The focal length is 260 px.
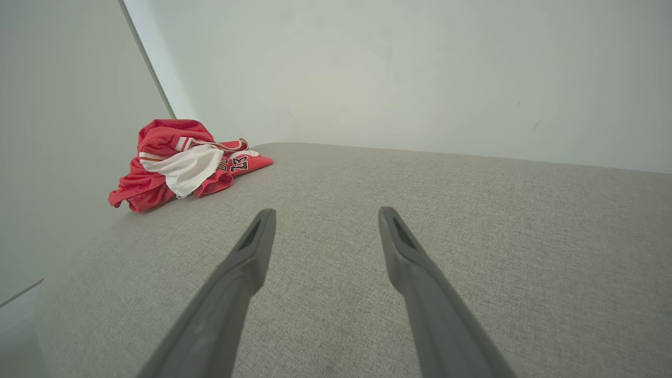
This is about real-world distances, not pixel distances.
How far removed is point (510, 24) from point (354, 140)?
0.38 m

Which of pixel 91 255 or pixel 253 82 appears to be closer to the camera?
pixel 91 255

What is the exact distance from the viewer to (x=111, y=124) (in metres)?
0.83

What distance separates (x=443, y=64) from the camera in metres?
0.47

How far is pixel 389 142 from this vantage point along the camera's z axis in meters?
0.62

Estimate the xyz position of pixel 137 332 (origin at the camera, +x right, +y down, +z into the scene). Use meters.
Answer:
(-0.183, 0.112, 0.224)

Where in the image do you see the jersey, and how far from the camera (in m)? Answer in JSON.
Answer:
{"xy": [178, 163], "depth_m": 0.384}

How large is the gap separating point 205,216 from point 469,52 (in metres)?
0.51

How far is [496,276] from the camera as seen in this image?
7.24 inches

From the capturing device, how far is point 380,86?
56.2 cm

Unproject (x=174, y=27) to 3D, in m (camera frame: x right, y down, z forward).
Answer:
(-0.559, -0.612, 0.833)

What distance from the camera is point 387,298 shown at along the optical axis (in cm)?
19.0

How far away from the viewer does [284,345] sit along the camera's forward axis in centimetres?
18.1

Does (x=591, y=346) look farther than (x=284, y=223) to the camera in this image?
No

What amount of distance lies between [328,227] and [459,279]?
5.17 inches

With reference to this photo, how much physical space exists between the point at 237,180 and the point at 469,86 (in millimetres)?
451

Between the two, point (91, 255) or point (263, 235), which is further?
point (91, 255)

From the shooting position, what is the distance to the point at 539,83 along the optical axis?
41.0cm
